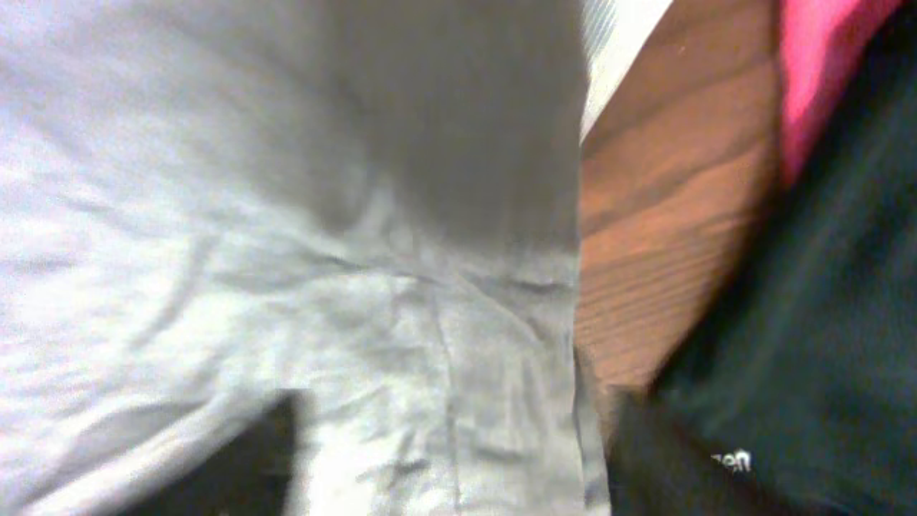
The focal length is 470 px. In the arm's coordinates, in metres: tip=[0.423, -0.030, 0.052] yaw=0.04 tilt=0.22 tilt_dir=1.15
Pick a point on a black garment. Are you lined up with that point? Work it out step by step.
Black garment: pixel (784, 381)
Going straight down, the gripper lands at: (436, 316)
Gap right in the image: about 0.125 m
Gap up in the image: about -0.027 m
Image right, in the arm's axes = (cos(yaw), sin(yaw)) = (cos(0.04), sin(0.04)) = (0.999, 0.040)
Image up, in the arm's axes = (-sin(yaw), cos(yaw)) = (-0.040, 0.999)
Move = gap right * image right + gap up * image up = 0.125 * (0.999, 0.040) + (-0.027) * (-0.040, 0.999) = (0.126, -0.022) m
New position = tip + move = (0.423, -0.030) + (0.126, -0.022) = (0.549, -0.052) m
Distance to move = sqrt(0.126^2 + (-0.022)^2) = 0.128 m
Lined up (within 0.02 m)? 0.128 >= 0.02, so no
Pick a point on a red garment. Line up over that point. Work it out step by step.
Red garment: pixel (828, 26)
Going straight down, the gripper lands at: (436, 316)
Gap right in the image: about 0.116 m
Gap up in the image: about 0.090 m
Image right, in the arm's axes = (cos(yaw), sin(yaw)) = (cos(0.04), sin(0.04)) = (0.999, 0.040)
Image up, in the arm's axes = (-sin(yaw), cos(yaw)) = (-0.040, 0.999)
Move = gap right * image right + gap up * image up = 0.116 * (0.999, 0.040) + 0.090 * (-0.040, 0.999) = (0.112, 0.095) m
New position = tip + move = (0.423, -0.030) + (0.112, 0.095) = (0.535, 0.065) m
Distance to move = sqrt(0.112^2 + 0.095^2) = 0.147 m
Lined up before moving (within 0.02 m)? 0.147 >= 0.02, so no
